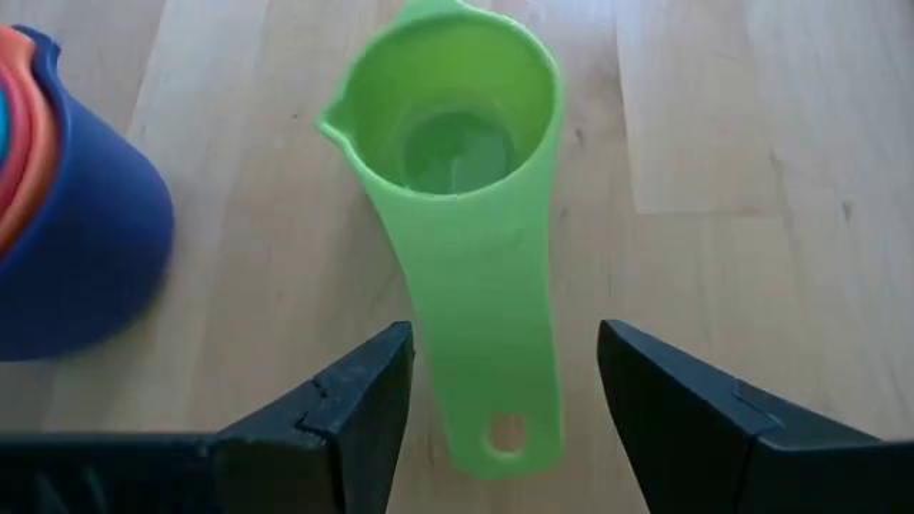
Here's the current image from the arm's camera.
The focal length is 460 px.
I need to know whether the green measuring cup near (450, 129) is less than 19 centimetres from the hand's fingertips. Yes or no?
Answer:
yes
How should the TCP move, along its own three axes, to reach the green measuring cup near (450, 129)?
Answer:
left: 1.4 centimetres / up: 4.1 centimetres / forward: 7.2 centimetres
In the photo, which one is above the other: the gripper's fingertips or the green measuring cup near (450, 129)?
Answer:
the green measuring cup near (450, 129)
